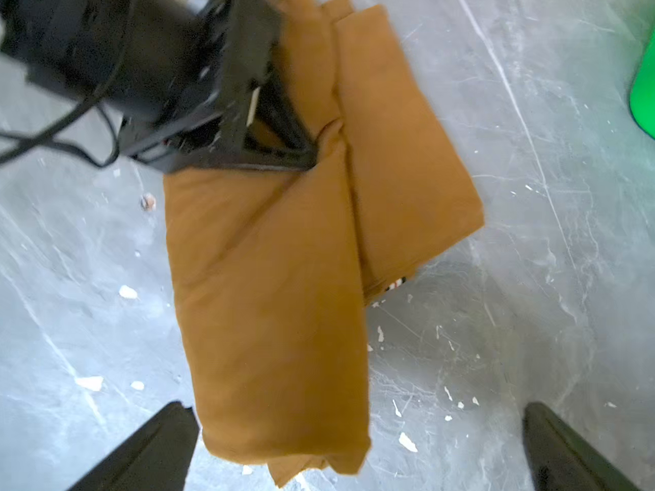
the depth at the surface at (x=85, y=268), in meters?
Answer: 0.242
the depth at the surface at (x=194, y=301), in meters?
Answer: 0.197
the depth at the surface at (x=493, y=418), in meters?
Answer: 0.273
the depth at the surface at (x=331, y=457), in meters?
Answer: 0.176
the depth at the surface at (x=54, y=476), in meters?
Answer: 0.226
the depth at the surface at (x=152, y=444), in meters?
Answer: 0.086
